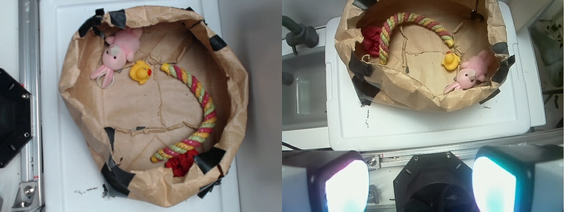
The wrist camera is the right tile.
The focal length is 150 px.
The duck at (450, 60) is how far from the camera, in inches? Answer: It's 11.0 in away.
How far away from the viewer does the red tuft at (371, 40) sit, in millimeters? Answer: 275 mm.
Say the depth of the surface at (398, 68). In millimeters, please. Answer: Its depth is about 304 mm.
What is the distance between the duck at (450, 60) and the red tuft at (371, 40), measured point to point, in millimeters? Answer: Estimated: 157 mm.
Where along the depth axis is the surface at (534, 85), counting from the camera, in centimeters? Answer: I'd say 30.2 cm.
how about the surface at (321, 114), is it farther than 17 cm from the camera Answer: Yep.
